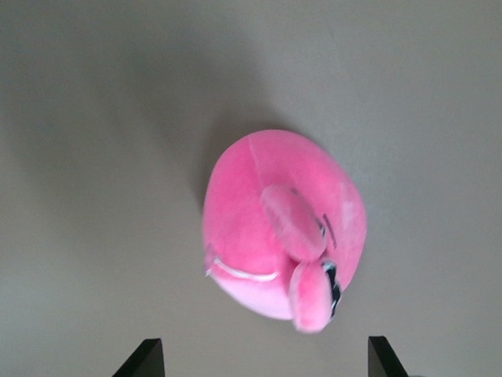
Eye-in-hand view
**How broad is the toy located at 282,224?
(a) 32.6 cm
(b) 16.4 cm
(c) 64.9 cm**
(b)

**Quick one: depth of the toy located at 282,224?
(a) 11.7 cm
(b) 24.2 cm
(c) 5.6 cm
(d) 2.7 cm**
(b)

